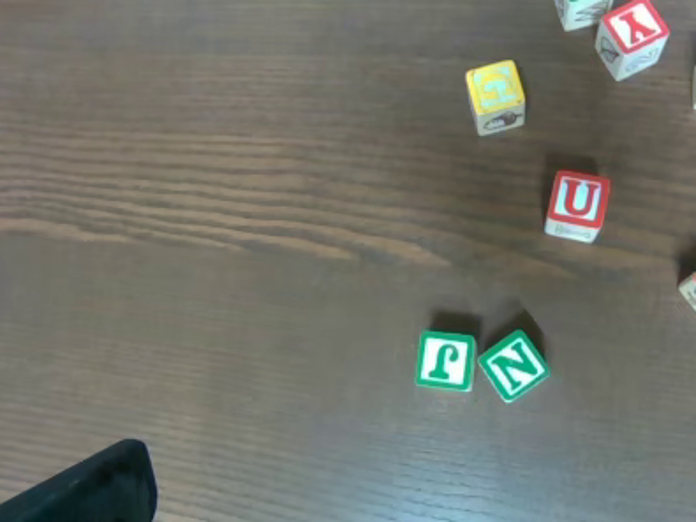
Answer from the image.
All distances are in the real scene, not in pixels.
The spot at pixel (374, 450) lies at a distance from the spot at pixel (201, 251) of about 175 millimetres.
Measured from the camera, the spot at pixel (423, 101) is 380 millimetres away.
The spot at pixel (166, 223) has a depth from the camera of 412 millimetres.
